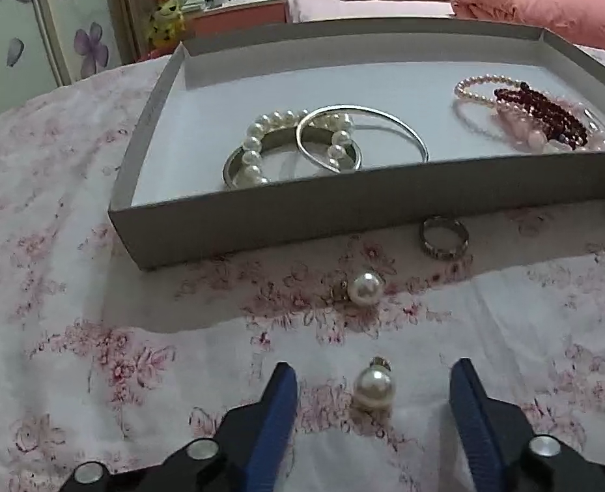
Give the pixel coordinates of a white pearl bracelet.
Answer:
[262,146]

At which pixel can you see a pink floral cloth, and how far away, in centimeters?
[50, 368], 14.0 centimeters

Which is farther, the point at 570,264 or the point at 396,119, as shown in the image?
the point at 396,119

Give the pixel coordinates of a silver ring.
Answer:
(444,236)

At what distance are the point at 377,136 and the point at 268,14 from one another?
1.804 meters

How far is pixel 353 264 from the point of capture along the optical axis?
0.160 meters

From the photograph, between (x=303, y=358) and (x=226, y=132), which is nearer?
(x=303, y=358)

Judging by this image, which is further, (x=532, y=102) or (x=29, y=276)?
(x=532, y=102)

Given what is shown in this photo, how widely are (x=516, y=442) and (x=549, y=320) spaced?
0.266 ft

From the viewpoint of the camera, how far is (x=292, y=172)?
20.1 centimetres

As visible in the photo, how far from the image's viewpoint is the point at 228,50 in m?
0.295

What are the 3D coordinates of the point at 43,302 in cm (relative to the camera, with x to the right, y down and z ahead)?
(-12.7, 2.4, 16.4)

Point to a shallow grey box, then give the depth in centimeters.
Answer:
[376, 218], 16.5 centimeters

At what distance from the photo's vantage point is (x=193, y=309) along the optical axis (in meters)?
0.153

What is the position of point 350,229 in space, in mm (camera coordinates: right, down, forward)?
(20, -7, 168)

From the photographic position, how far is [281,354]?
0.136m

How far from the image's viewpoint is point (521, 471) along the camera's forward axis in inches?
2.41

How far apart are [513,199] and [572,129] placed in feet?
0.309

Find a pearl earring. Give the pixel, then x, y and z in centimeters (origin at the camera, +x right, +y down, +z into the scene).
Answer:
(364, 289), at (2.2, 1.5, 14.2)

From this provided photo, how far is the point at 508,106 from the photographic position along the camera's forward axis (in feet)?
0.702

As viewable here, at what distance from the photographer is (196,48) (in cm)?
29.1

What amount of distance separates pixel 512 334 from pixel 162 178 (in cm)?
18.8
